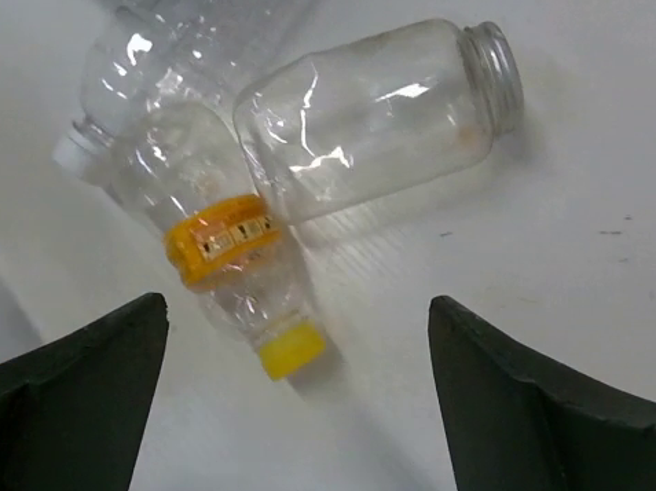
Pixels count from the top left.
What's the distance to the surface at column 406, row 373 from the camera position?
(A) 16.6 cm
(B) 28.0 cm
B
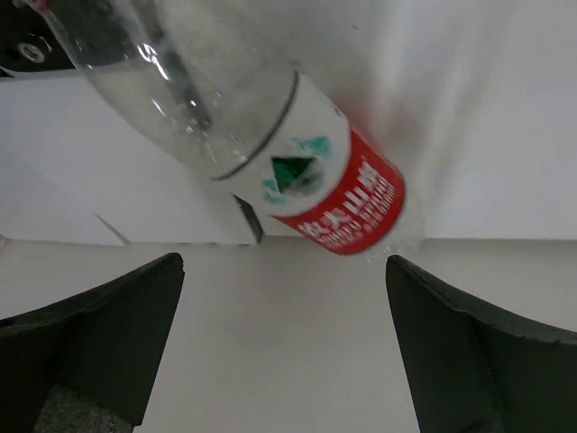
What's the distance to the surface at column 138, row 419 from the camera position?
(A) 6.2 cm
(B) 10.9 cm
B
